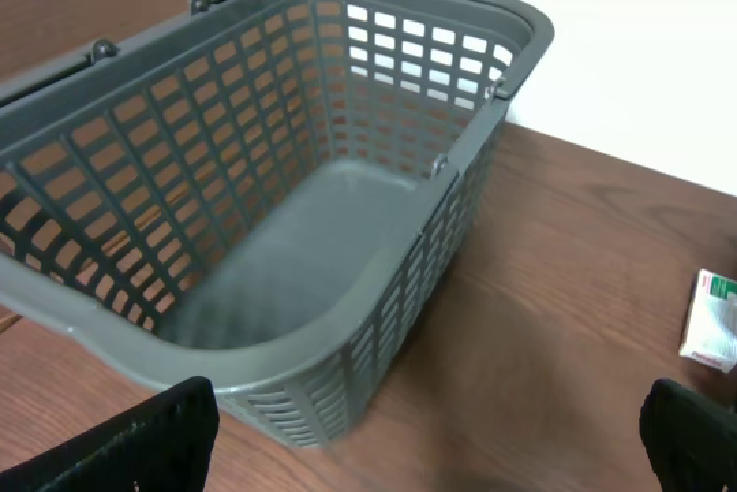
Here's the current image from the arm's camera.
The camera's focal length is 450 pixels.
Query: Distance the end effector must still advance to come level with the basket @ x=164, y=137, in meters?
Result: ~0.317 m
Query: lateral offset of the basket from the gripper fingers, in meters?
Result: left by 0.231 m
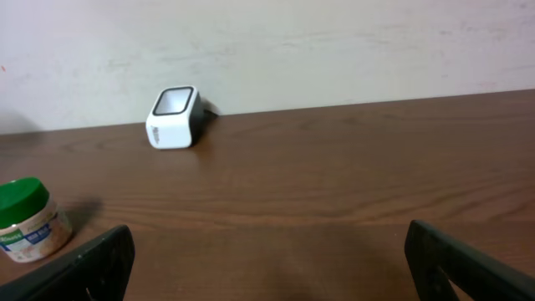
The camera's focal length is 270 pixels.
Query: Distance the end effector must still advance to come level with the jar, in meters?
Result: ~0.166 m
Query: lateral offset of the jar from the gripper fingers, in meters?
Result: left by 0.260 m
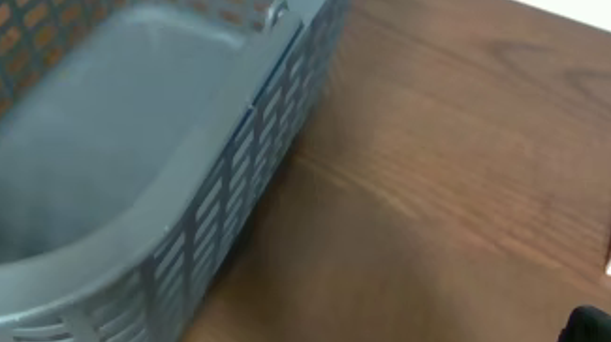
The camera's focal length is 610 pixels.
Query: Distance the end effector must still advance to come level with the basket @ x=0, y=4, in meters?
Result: ~0.397 m
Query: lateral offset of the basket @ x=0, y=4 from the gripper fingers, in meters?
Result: left by 0.203 m
